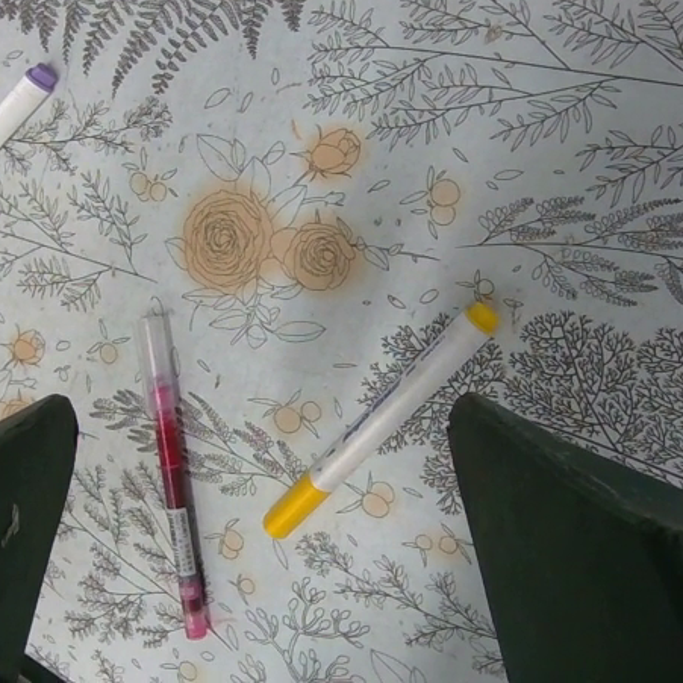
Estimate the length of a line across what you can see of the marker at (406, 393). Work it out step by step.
Actual span ≈ 12.4 cm
Edge pixels: (268, 533), (491, 309)
Span in pixels = sqrt((491 - 268)^2 + (533 - 309)^2) = 316 px
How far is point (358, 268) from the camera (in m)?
0.250
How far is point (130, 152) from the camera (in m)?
0.284
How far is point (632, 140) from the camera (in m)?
0.212
